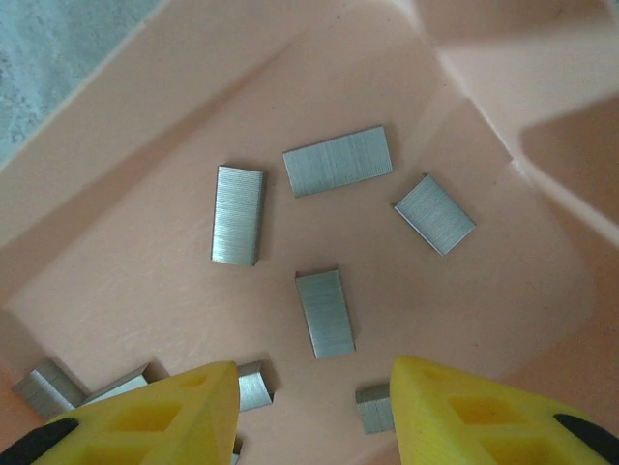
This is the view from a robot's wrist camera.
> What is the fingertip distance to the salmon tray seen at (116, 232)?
70 mm.
